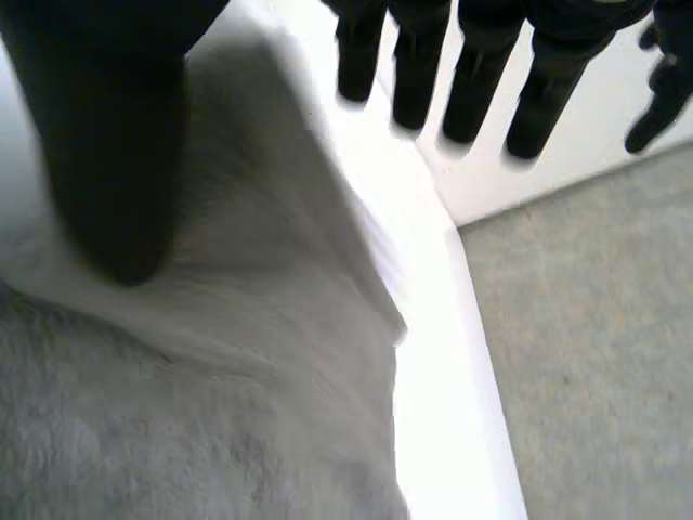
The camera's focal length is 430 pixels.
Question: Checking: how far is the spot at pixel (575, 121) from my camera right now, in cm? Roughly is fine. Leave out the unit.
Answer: 71

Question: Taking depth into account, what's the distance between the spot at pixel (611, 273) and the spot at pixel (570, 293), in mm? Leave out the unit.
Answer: 68

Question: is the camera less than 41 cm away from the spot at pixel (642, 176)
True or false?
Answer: false

